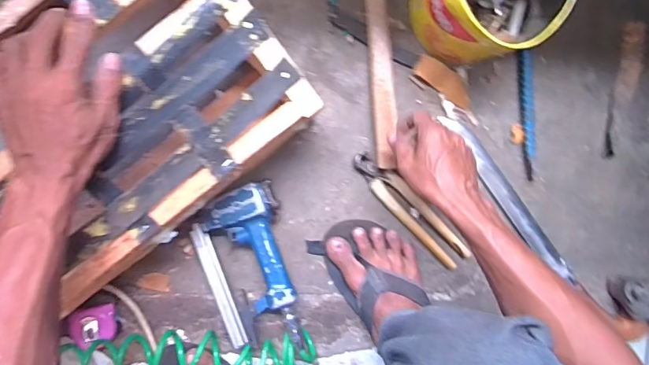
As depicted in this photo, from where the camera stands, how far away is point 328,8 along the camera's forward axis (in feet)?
2.027

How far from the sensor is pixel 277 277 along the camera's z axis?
0.588 m

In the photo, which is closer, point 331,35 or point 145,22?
point 145,22

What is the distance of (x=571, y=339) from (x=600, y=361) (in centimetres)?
2.6

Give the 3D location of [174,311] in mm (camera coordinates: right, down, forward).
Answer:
(-212, 183, 625)

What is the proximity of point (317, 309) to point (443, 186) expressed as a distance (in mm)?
288

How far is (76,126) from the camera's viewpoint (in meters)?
0.390

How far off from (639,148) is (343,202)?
0.463m

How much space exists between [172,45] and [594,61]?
0.587 meters

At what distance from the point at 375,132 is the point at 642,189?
17.06 inches

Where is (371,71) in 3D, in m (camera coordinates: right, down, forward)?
(0.064, -0.152, 0.607)

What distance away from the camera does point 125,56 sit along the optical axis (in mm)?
425

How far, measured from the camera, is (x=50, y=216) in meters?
0.380

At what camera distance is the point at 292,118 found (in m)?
0.492

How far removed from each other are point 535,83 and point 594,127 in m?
0.120

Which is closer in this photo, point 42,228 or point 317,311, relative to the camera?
point 42,228

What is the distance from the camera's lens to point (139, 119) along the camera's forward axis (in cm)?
44.7

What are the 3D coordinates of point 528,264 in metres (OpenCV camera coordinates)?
(0.194, 0.078, 0.420)

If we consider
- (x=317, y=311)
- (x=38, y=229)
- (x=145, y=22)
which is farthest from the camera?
(x=317, y=311)

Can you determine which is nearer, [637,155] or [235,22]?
[235,22]

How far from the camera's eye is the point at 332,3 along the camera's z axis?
0.611 metres

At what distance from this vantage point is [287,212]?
63.5 cm

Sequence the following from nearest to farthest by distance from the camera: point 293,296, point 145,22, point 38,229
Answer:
point 38,229
point 145,22
point 293,296
